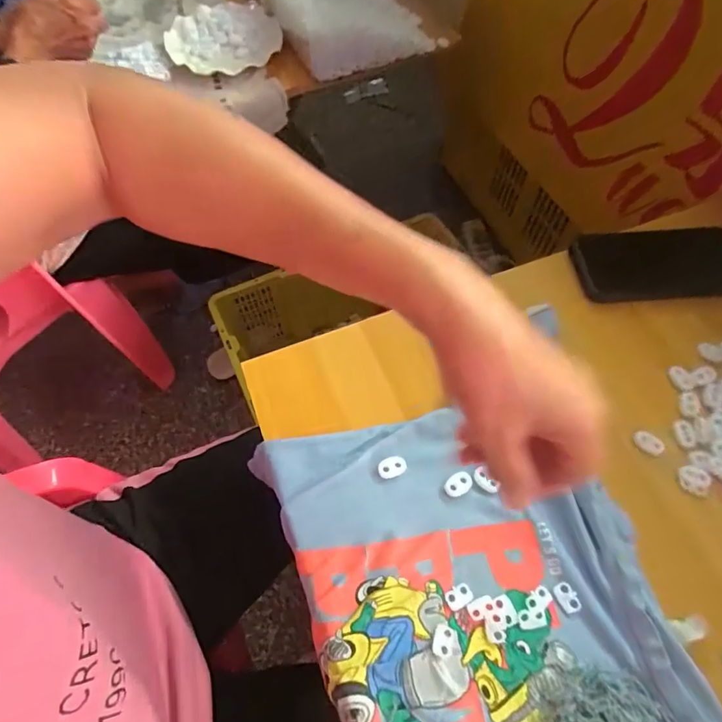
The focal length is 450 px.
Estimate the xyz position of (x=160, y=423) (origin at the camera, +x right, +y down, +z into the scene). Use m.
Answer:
(-0.432, 0.133, 0.959)

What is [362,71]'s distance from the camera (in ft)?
2.38

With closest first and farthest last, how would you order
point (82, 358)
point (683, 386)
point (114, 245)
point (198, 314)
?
1. point (683, 386)
2. point (114, 245)
3. point (82, 358)
4. point (198, 314)

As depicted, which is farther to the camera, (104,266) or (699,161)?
(104,266)

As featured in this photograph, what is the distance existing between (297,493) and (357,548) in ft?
0.20

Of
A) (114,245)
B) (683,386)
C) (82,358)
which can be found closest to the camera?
(683,386)

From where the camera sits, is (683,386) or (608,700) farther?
(683,386)

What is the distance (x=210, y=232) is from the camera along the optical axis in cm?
25.4

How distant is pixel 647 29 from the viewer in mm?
572

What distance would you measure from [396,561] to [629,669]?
6.33 inches

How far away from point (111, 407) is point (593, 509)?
0.94m

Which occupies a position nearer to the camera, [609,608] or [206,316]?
[609,608]

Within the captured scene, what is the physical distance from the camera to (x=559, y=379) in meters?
0.21

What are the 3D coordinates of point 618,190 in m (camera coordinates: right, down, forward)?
(0.383, -0.256, 0.693)

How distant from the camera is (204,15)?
0.74 m

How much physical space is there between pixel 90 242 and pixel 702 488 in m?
0.80

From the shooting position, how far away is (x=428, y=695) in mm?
302

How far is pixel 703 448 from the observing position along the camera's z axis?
0.37 meters

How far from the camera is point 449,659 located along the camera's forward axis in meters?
0.31

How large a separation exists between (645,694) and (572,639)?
1.85 inches

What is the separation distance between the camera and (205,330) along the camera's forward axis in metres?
1.11

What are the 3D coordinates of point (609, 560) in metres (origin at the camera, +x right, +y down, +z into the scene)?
(0.174, 0.140, 0.330)

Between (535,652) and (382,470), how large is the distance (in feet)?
0.51
